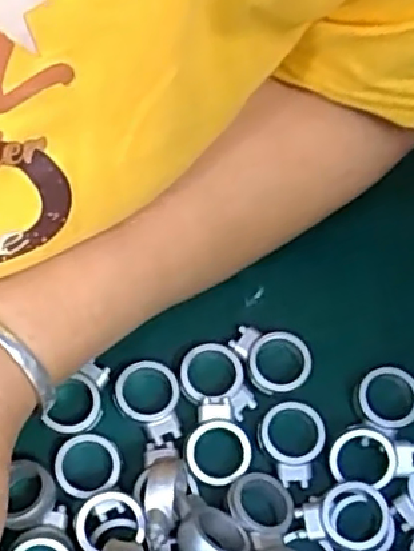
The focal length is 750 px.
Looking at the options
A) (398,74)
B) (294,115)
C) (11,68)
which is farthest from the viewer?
(294,115)

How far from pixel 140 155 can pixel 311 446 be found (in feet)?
0.45

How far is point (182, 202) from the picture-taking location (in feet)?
0.87

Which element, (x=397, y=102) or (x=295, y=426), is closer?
(x=397, y=102)

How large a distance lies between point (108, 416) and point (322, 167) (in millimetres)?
126

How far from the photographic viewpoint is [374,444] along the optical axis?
299 millimetres

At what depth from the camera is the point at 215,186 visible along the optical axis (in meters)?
0.27

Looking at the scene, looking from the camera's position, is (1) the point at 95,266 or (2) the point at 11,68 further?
(1) the point at 95,266

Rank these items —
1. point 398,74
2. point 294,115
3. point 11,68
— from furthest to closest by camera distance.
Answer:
point 294,115
point 398,74
point 11,68

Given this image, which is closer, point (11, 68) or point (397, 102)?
point (11, 68)

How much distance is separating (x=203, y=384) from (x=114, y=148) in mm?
117

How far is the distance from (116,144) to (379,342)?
159mm

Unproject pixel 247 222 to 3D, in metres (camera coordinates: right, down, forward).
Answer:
(0.015, -0.019, 0.283)

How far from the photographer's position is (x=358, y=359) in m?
0.32

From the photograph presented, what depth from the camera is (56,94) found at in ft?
0.64

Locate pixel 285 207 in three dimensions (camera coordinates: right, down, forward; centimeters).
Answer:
(2.9, -2.4, 28.9)

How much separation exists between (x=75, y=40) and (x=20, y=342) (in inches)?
3.90

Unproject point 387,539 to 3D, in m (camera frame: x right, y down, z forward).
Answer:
(0.069, 0.101, 0.278)

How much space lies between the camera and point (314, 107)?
28.2cm

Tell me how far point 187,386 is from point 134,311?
0.154 feet

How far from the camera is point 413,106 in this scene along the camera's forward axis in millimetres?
262

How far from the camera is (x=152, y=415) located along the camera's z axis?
294 millimetres

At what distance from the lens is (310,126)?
0.28 m
